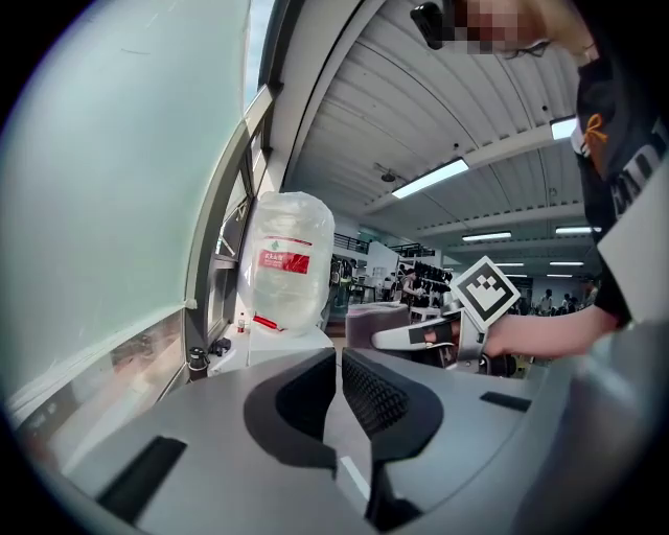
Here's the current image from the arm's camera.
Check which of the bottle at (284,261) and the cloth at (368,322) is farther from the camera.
The bottle.

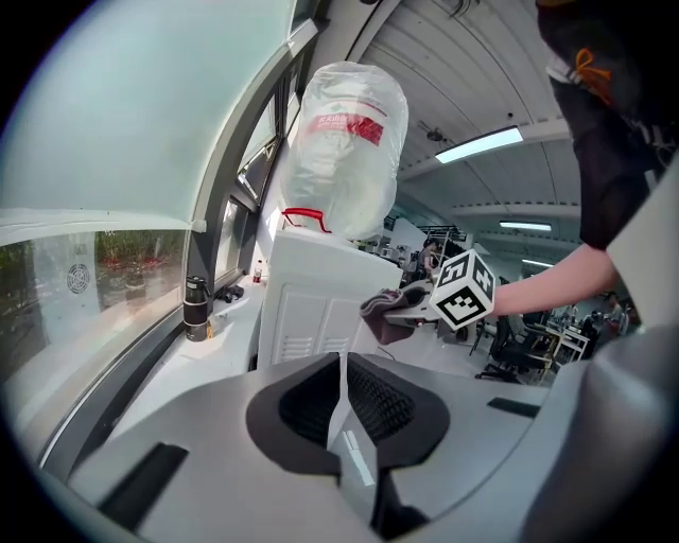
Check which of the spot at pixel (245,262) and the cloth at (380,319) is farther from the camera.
The spot at pixel (245,262).

